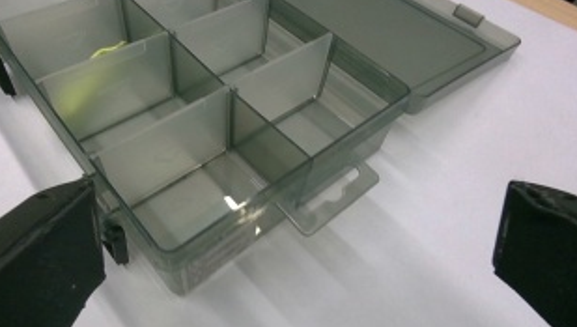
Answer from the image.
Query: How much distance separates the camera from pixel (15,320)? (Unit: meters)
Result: roughly 0.058 meters
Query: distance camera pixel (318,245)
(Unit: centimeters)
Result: roughly 17.8 centimeters
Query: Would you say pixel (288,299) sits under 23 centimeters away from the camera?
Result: yes
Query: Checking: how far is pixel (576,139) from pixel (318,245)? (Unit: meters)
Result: roughly 0.171 meters
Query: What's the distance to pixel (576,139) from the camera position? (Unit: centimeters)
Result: roughly 24.1 centimeters
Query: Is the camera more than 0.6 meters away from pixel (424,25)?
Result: no
